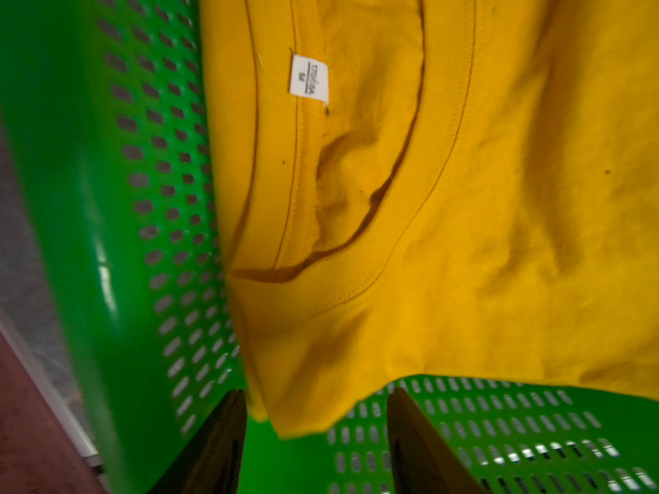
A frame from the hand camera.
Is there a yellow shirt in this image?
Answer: Yes.
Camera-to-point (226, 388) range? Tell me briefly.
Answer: Depth: 12.0cm.
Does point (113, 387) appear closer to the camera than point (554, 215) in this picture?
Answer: Yes.
